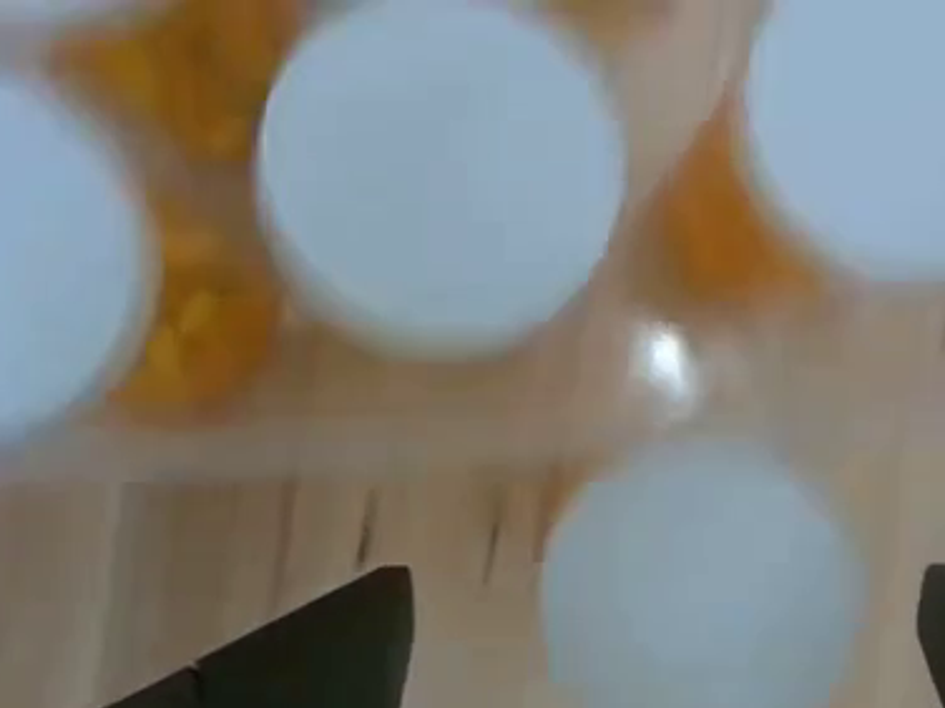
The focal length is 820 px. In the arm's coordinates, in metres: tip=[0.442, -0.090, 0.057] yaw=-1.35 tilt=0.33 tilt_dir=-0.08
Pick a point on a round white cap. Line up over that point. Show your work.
Round white cap: pixel (702, 566)
Going straight down, the gripper lands at: (667, 593)
Offset right in the picture ~ 0.005 m
Offset up in the picture ~ 0.004 m
Picture right, in the arm's axes = (cos(yaw), sin(yaw)) = (cos(-1.35), sin(-1.35)) = (0.219, -0.976)
Picture up, in the arm's axes = (-sin(yaw), cos(yaw)) = (0.976, 0.219)
Move = offset right * picture right + offset up * picture up = 0.005 * (0.219, -0.976) + 0.004 * (0.976, 0.219) = (0.005, -0.004) m
Target = tip + move = (0.442, -0.090) + (0.005, -0.004) = (0.447, -0.094) m
Length of the move = sqrt(0.005**2 + (-0.004)**2) = 0.006 m
Lined up before the move (within 0.02 m)? 0.006 < 0.02, so yes
